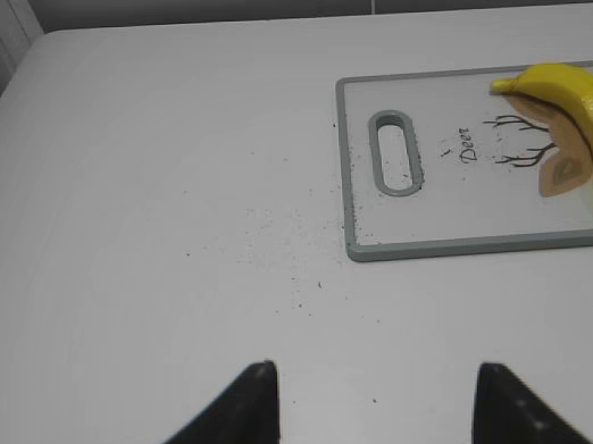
From the camera's view, if the gripper moved a little rightward, would the space between it and the banana near (591,119) get smaller or larger?
smaller
If a wipe transition reveals the image starting from the right edge, is the gripper revealed before or after the banana near (591,119)?
after
